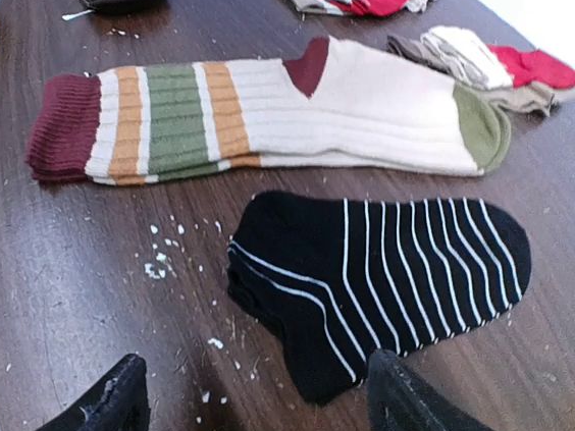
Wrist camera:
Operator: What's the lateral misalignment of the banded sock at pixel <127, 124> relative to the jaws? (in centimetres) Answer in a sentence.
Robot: To line the gripper up with the banded sock at pixel <127, 124>, it needs to move 7.2 cm left.
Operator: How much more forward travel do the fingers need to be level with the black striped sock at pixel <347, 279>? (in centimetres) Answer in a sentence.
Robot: Along the tool axis, the black striped sock at pixel <347, 279> sits beyond the tool tip by 6.0 cm.
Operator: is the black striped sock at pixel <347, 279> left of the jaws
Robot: no
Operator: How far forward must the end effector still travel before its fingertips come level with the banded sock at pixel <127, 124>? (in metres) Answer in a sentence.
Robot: The axial distance from the jaws to the banded sock at pixel <127, 124> is 0.120 m.
